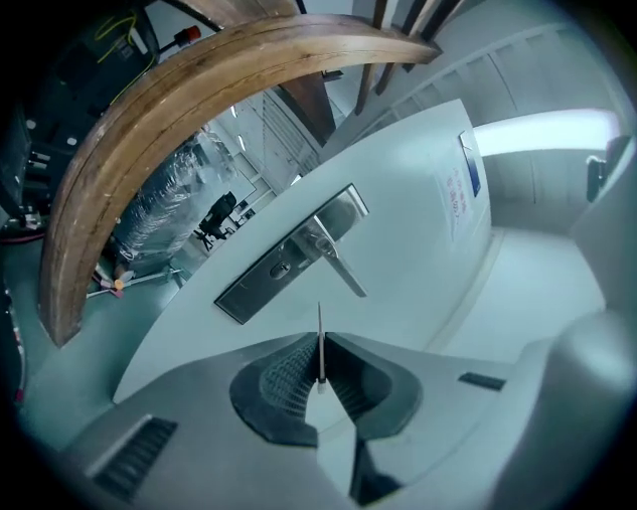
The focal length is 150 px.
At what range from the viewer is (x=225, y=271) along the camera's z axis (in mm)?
236

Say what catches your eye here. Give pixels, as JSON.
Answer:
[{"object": "thin key", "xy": [321, 351]}]

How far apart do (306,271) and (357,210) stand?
0.155 metres

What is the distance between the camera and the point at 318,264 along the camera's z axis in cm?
29.1

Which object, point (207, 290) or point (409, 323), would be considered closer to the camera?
point (207, 290)

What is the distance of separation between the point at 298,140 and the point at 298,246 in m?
2.992

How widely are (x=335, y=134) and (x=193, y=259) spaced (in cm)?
242.9

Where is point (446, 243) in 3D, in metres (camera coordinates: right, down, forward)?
(0.444, -0.039, 0.437)

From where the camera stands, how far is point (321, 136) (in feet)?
6.126

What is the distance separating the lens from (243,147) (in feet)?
14.867

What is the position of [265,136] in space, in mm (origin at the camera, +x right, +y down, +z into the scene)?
(-1339, -2995, 3150)

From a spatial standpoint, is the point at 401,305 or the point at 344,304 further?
the point at 401,305

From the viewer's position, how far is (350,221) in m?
0.287

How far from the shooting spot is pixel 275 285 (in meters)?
0.265

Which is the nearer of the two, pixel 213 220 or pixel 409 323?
pixel 409 323

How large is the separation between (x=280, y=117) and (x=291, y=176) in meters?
1.786

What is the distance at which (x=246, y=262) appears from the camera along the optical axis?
0.802ft

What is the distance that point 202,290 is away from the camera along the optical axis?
0.747 feet
